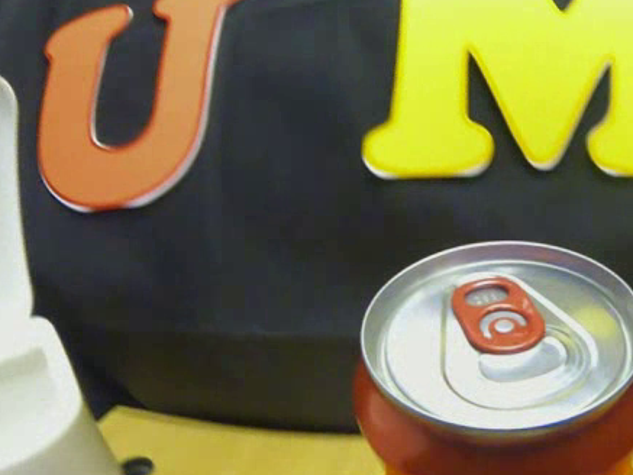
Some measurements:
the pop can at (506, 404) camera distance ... 3 in
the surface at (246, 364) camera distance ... 20 in
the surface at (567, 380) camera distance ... 3 in
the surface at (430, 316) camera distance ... 4 in
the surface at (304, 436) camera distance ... 21 in
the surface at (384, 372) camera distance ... 4 in
